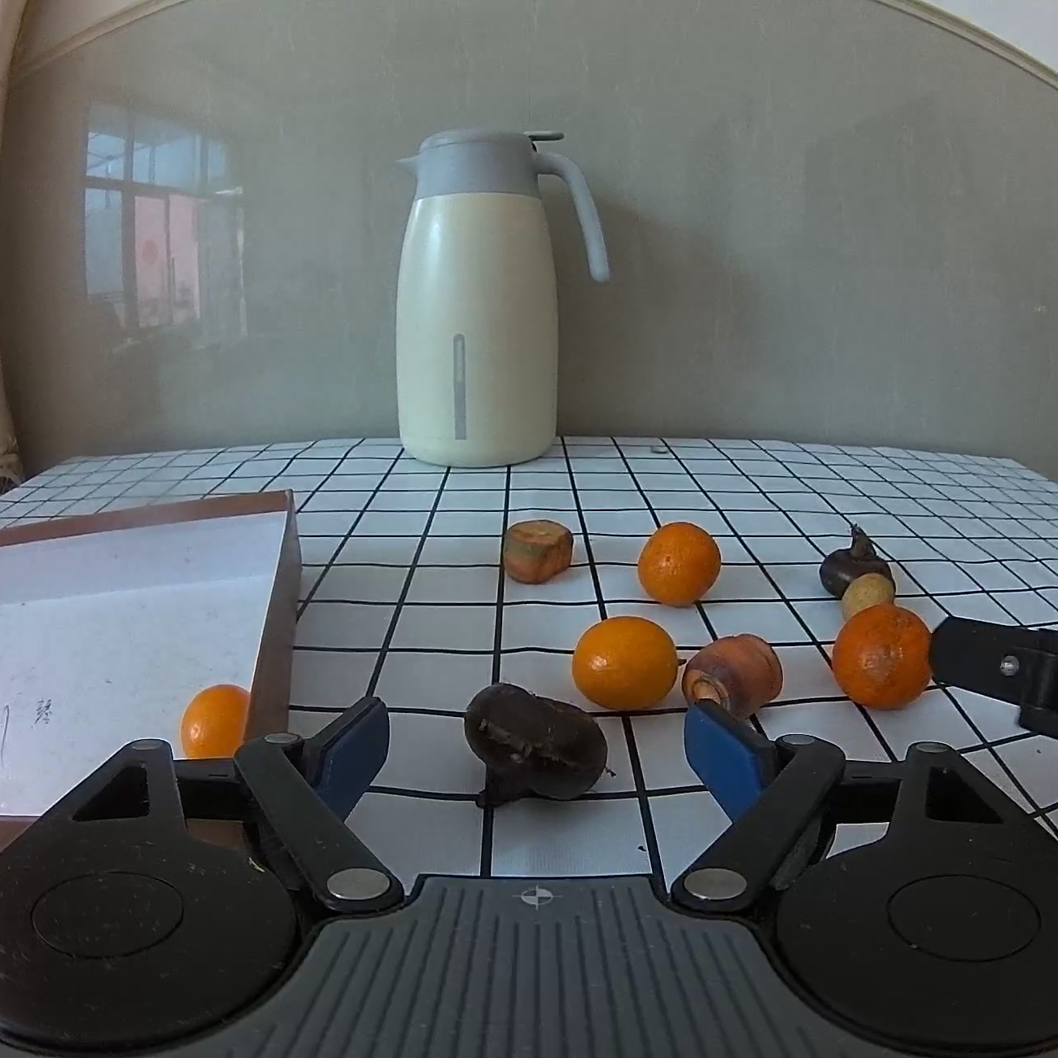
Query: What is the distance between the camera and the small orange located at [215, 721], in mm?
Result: 153 mm
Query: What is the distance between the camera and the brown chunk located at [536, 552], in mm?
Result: 286 mm
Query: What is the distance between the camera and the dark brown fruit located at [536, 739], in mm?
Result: 155 mm
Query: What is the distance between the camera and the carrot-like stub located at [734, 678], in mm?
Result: 188 mm
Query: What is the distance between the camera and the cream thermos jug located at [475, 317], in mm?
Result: 409 mm
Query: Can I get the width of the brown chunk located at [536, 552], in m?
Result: 0.034 m
